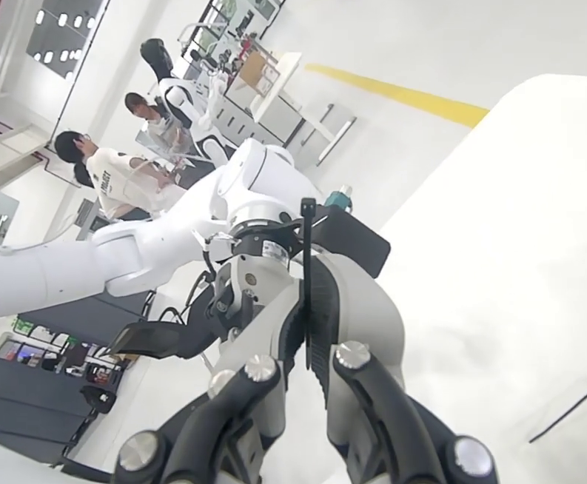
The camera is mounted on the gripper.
Taking depth into account, what's the distance between the point at [243, 116] and the point at [306, 149]?
Options: 0.4 feet | 2.7 feet | 0.8 feet | 1.5 feet
2.7 feet
Taking depth into account, what's the distance between the point at [480, 454] and the point at [420, 93]?
Options: 8.0 feet | 31.9 feet | 63.5 feet | 16.0 feet
8.0 feet
Taking depth into account, what's the distance between the point at [30, 159] and the point at [355, 227]?
Options: 25.3 feet | 44.2 feet | 14.5 feet
25.3 feet
Depth estimate for the point at [355, 227], please.
Options: 1.7 feet | 0.8 feet
0.8 feet
The point at [480, 454]: less than 0.11 feet from camera?
Options: No | Yes
No
Estimate depth: the point at [243, 116].
Options: 11.8 feet | 6.2 feet
11.8 feet
